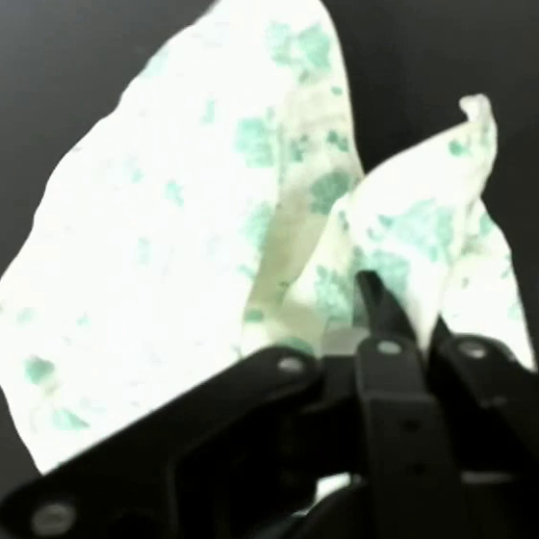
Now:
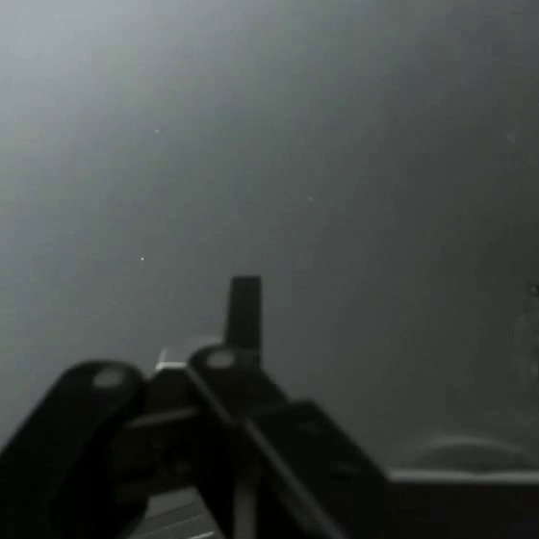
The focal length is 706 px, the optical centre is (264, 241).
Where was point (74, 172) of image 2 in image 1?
out of view
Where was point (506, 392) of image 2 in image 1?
out of view
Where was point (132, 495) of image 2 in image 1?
on the gripper
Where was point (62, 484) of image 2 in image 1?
on the gripper
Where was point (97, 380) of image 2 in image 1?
on the gripper
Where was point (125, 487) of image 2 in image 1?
on the gripper
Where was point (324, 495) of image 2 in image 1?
on the gripper
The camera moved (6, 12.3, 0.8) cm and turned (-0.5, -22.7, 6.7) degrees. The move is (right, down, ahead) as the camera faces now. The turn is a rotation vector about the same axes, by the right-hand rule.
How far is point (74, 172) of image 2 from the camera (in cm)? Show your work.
Same point in image 1: out of view, so can't triangulate
Depth ≈ 36.3 cm
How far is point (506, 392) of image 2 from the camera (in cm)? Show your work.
Same point in image 1: out of view, so can't triangulate
Depth ≈ 32.9 cm
